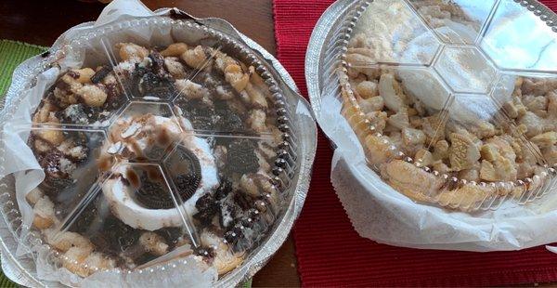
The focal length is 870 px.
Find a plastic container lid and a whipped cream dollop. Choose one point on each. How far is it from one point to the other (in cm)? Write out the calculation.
Plastic container lid: at (158, 150), depth: about 63.7 cm
Whipped cream dollop: at (136, 147), depth: about 63.5 cm
Offset in the image plane: about 1.6 cm
Depth offset = 63.7 - 63.5 = 0.2 cm
Total distance = sqrt(offset in the image plane^2 + depth offset^2) = sqrt(1.6^2 + 0.2^2) = 1.6 cm
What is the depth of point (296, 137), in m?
0.68
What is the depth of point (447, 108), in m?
0.67
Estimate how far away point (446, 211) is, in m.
0.66
